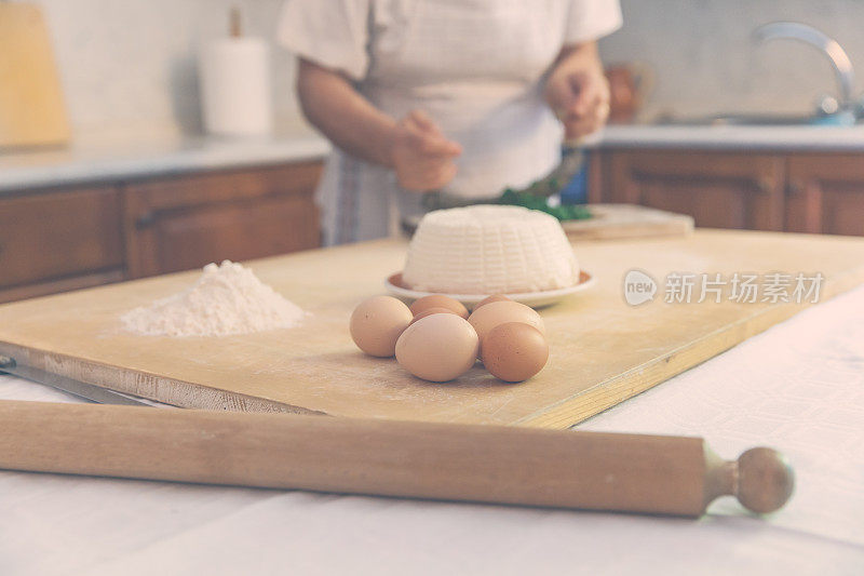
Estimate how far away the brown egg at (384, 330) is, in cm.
81.2
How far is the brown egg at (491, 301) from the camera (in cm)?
84.1
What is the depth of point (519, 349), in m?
0.725
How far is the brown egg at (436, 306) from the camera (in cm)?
84.0
